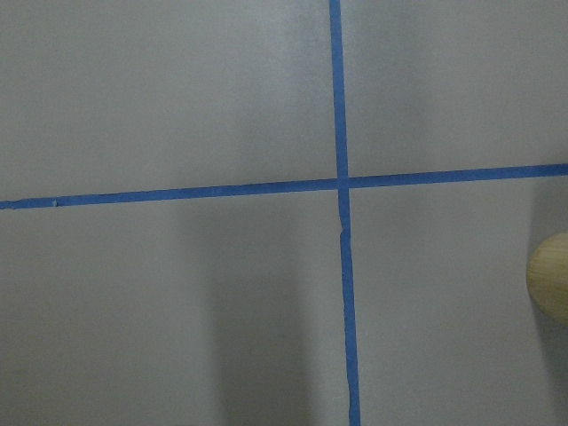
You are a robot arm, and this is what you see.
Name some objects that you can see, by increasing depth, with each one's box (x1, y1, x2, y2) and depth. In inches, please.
- yellow round object: [527, 233, 568, 326], 12.7 in
- blue tape: [350, 163, 568, 188], 14.0 in
- blue tape: [329, 0, 360, 426], 14.7 in
- blue tape: [0, 179, 337, 209], 15.0 in

